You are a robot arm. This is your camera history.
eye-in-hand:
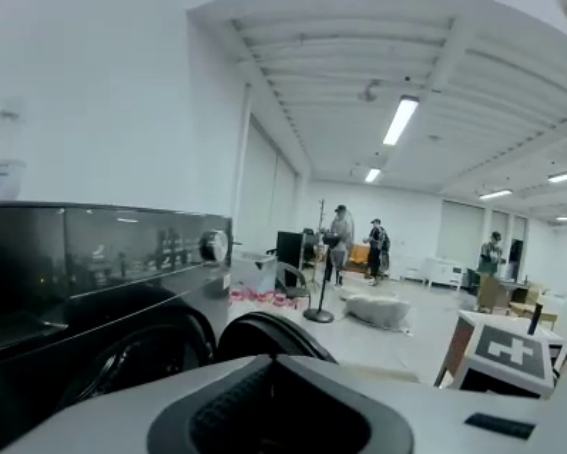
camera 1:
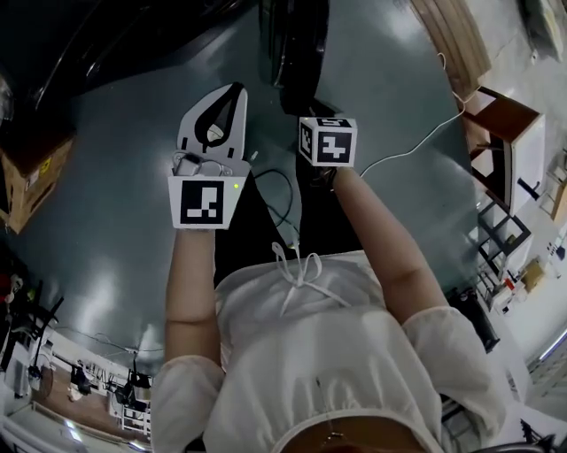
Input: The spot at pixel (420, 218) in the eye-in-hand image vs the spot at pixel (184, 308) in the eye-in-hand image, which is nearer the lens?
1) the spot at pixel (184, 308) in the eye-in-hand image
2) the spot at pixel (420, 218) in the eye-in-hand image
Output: 1)
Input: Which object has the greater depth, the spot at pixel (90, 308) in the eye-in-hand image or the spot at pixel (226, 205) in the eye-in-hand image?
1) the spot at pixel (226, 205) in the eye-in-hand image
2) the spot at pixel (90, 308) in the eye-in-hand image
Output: 1)
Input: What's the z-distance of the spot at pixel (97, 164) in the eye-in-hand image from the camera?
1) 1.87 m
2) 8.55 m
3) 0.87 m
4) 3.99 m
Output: 3)
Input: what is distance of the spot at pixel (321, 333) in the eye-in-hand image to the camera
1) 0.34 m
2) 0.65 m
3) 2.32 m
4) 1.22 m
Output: 3)
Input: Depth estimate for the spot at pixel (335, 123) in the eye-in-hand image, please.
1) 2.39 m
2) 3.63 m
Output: 2)
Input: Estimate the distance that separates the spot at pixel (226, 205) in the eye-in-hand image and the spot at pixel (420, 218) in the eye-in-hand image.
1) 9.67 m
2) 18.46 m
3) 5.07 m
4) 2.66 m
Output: 3)
